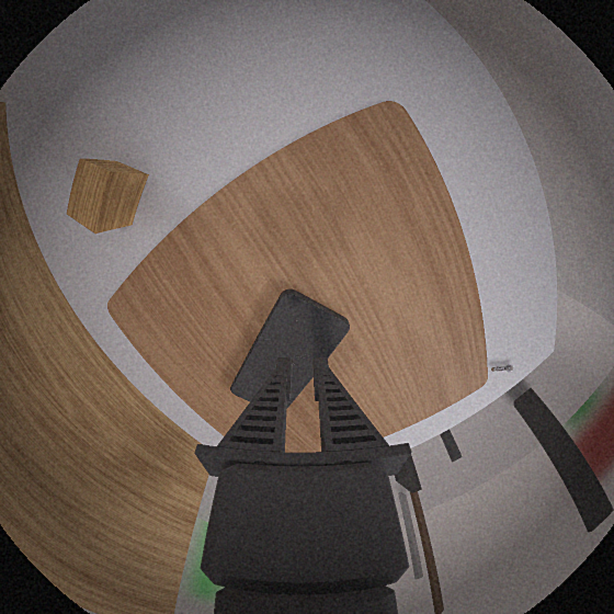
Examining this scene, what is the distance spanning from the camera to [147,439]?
1.419 ft

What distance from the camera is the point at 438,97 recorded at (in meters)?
0.123

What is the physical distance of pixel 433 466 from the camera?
1708 mm

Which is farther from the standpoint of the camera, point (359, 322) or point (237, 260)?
point (359, 322)

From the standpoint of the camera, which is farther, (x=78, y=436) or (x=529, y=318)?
(x=78, y=436)

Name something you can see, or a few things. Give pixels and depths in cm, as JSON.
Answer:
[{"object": "phone", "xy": [291, 337], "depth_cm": 20.9}, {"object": "bolt", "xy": [503, 367], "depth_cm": 23.3}, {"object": "cube", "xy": [105, 194], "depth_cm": 11.7}]

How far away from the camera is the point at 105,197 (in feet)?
0.390

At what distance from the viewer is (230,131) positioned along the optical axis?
145 mm

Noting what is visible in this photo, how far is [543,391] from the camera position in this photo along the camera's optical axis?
4.462 feet

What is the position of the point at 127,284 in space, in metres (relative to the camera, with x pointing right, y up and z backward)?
(-0.192, 0.024, -0.198)

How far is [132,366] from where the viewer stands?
0.247 meters

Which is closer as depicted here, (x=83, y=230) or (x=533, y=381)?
(x=83, y=230)

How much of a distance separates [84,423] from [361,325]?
601 millimetres

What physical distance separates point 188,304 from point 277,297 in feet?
0.295

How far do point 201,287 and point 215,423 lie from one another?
0.655 feet

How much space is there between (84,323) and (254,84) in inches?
13.87

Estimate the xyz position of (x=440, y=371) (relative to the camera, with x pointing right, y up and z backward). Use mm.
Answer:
(157, -75, -237)

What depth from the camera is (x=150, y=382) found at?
25.6 cm
